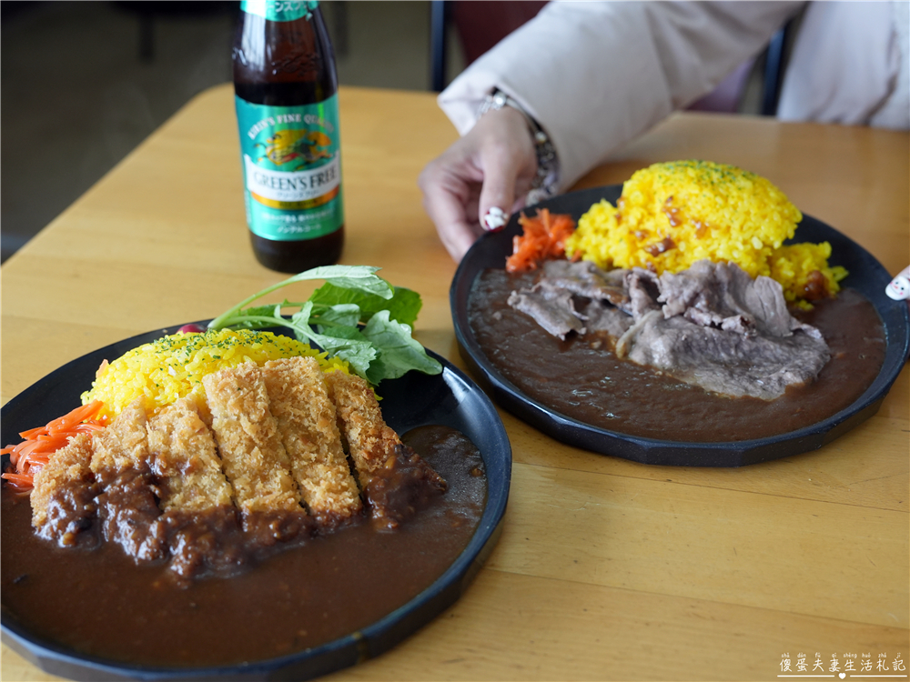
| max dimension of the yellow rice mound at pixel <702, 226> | 0.14 m |
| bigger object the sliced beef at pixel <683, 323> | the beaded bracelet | the sliced beef |
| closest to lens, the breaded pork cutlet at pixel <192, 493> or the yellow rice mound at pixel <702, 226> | the breaded pork cutlet |
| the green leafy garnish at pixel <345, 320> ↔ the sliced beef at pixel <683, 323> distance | 0.17 m |
